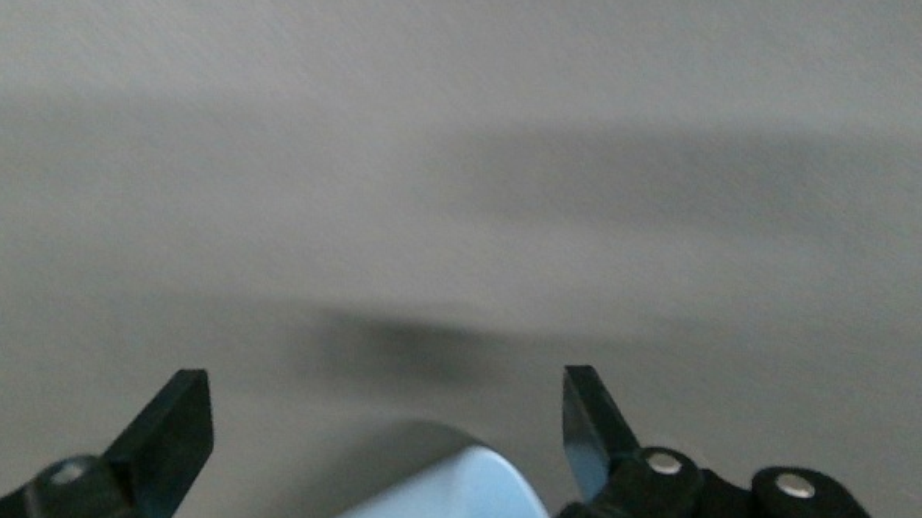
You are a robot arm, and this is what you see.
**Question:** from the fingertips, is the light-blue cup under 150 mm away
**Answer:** Yep

